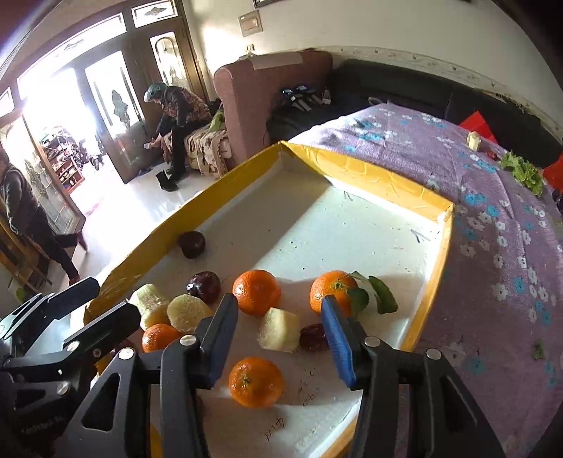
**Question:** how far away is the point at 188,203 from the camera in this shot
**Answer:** Approximately 20.7 centimeters.

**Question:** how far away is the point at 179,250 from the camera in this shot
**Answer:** Approximately 21.5 centimeters.

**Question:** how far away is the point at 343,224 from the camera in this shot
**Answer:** Approximately 21.1 centimeters.

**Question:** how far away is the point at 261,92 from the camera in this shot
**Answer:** Approximately 103.6 centimeters.

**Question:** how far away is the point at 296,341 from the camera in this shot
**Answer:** Approximately 13.3 centimeters.

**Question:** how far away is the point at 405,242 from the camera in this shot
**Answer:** Approximately 18.6 centimeters.

